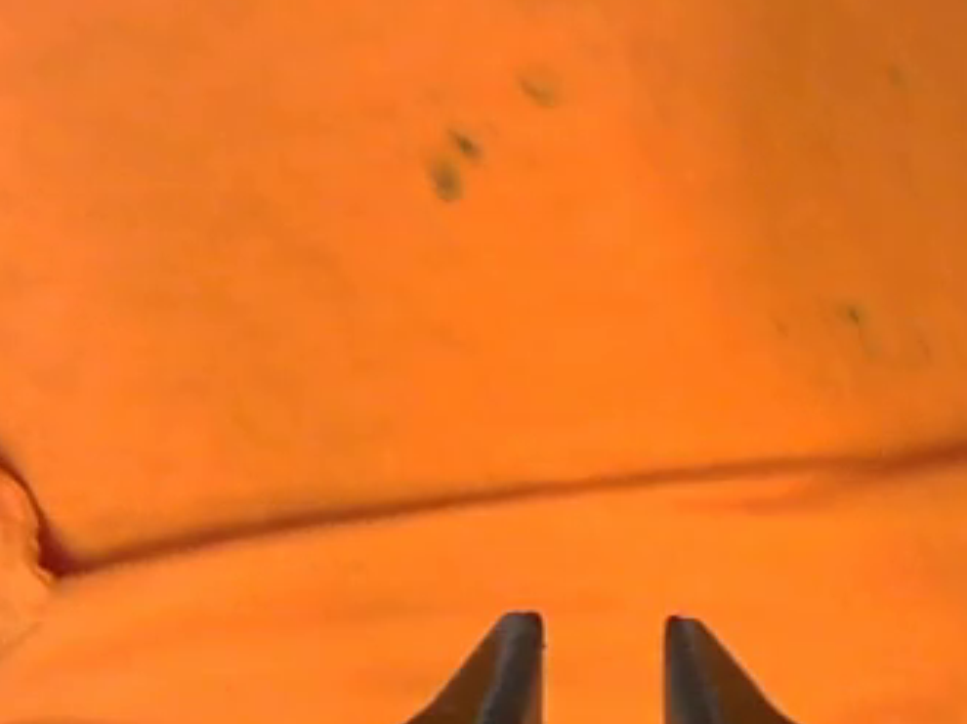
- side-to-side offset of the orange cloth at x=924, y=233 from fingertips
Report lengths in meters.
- Right by 0.063 m
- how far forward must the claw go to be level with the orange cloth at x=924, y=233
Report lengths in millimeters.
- 100 mm
